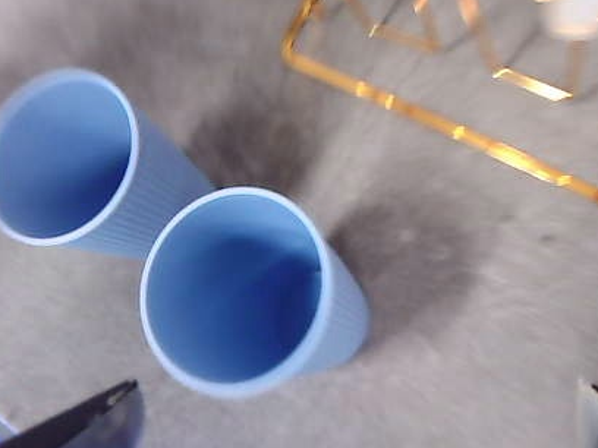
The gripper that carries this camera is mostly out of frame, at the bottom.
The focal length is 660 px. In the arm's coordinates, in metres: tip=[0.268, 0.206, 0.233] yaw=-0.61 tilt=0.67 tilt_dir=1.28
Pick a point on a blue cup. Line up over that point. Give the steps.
Blue cup: pixel (252, 306)
Going straight down, the gripper lands at: (476, 442)
Gap right in the picture ≈ -0.113 m
Gap up in the picture ≈ 0.067 m
Picture right, in the arm's axes = (cos(yaw), sin(yaw)) = (cos(-0.61), sin(-0.61)) = (0.820, -0.573)
Picture up, in the arm's axes = (-sin(yaw), cos(yaw)) = (0.573, 0.820)
Move = gap right × picture right + gap up × picture up = -0.113 × (0.820, -0.573) + 0.067 × (0.573, 0.820) = (-0.054, 0.120) m
Goal = tip + move = (0.268, 0.206) + (-0.054, 0.120) = (0.214, 0.326) m
Length of the move = √((-0.054)² + 0.120²) = 0.132 m
Lined up before the move (within 0.02 m)? 0.132 ≥ 0.02, so no
